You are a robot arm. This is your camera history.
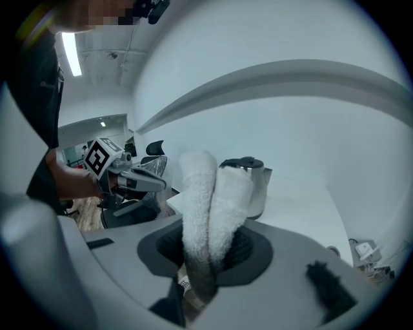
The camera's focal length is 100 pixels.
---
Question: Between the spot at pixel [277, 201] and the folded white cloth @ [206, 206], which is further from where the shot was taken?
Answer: spot at pixel [277, 201]

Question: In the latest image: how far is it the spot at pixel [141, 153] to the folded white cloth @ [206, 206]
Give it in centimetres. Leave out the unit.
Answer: 358

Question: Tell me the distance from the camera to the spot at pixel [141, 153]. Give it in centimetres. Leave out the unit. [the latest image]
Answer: 290

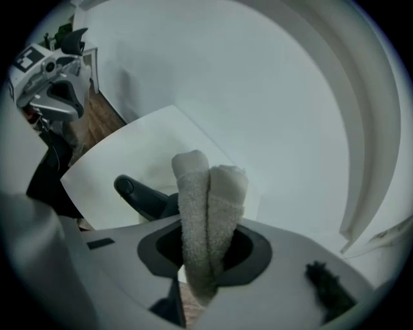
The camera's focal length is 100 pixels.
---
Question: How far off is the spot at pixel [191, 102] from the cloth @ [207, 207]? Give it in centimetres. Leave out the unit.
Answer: 50

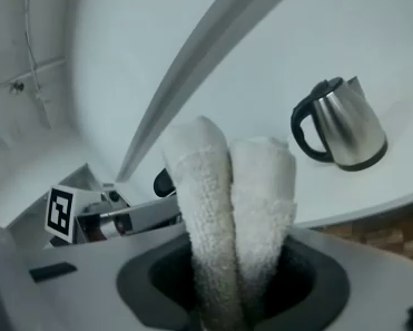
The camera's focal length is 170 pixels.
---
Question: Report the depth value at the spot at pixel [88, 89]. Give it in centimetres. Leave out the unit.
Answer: 168

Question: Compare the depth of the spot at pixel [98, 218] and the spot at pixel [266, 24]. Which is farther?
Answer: spot at pixel [266, 24]

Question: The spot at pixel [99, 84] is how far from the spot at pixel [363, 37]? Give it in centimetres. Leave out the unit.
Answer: 202

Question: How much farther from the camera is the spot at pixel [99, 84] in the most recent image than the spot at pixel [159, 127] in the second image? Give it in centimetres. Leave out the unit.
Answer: 104

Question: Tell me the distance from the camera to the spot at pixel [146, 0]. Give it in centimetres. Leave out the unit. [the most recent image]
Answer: 64

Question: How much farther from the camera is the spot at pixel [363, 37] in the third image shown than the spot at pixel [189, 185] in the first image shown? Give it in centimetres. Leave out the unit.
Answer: 27

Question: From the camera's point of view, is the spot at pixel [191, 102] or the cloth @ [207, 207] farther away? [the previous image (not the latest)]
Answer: spot at pixel [191, 102]

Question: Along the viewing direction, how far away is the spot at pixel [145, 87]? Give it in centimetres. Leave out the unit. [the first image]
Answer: 145

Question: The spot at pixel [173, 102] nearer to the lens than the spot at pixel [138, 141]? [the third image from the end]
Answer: yes

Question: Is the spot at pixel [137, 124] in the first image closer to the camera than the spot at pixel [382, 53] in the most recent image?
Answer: no

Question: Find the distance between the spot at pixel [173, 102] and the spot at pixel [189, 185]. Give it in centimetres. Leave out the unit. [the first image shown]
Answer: 117

